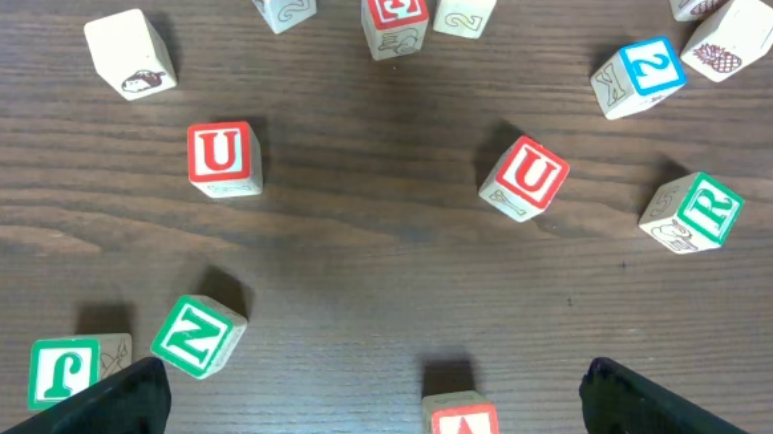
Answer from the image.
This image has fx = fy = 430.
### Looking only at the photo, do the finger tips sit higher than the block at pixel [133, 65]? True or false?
False

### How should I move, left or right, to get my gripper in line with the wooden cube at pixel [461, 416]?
right

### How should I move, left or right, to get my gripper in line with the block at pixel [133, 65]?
left

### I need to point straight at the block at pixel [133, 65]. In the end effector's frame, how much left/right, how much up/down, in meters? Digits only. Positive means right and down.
[-0.12, -0.05]

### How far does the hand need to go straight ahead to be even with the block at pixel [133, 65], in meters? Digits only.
0.16

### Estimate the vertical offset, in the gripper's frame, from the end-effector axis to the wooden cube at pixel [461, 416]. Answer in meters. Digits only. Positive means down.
0.09

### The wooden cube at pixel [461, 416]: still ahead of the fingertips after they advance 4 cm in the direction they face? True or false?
True

